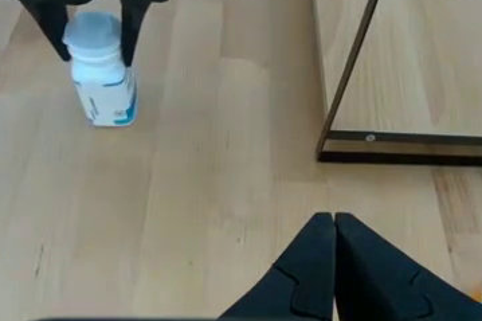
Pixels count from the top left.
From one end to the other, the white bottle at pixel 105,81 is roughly 0.089 m.
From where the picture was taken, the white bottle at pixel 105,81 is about 0.314 m away.
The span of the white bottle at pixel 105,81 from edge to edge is 0.036 m.
